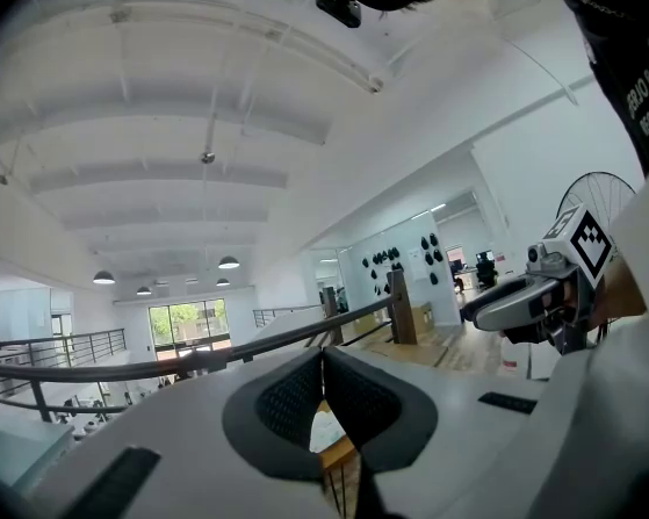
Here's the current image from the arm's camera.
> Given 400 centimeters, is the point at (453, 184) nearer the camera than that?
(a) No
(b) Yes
(b)
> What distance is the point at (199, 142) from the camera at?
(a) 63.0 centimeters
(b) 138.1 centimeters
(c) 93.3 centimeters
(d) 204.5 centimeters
(d)
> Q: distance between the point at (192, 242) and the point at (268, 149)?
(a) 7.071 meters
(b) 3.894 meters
(b)
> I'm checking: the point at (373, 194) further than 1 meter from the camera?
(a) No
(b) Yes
(b)
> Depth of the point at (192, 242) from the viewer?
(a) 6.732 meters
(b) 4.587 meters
(b)
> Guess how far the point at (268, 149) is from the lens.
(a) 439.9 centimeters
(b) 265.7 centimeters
(b)
